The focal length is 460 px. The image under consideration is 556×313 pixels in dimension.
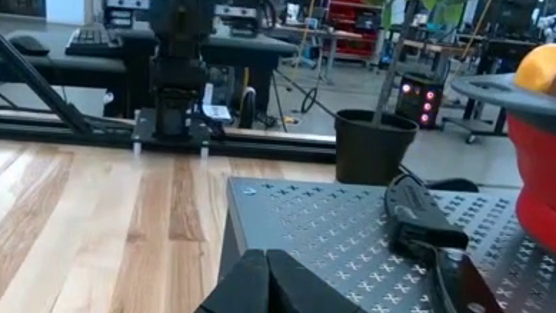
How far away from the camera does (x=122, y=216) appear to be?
1.657 ft

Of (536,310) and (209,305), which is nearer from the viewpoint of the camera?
(209,305)

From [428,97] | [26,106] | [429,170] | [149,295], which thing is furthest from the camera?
[428,97]

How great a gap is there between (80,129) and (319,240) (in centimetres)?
58.8

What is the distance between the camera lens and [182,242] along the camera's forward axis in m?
0.475

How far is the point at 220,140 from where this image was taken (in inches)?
30.86

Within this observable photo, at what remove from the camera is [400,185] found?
29.3cm

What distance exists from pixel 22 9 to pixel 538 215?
509.1cm

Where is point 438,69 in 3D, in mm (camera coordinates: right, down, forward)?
(1753, -957, 5486)

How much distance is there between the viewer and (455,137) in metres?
4.899

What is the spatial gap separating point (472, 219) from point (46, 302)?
315mm

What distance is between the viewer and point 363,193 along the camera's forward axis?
0.303m

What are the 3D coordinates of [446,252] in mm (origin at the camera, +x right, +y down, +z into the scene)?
(74, 43, 213)

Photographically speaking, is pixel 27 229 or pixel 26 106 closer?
pixel 27 229

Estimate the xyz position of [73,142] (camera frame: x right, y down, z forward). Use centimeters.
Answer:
(-32.6, -2.3, 70.9)

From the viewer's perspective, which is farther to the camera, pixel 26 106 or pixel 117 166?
pixel 26 106

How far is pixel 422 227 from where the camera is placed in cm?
22.7

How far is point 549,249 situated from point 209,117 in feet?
1.948

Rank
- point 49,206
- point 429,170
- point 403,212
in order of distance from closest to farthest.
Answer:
point 403,212, point 49,206, point 429,170

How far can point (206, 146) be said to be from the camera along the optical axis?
0.744 m

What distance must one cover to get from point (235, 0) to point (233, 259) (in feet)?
1.246

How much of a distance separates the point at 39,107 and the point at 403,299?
83.5 cm

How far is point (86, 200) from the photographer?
53.0cm
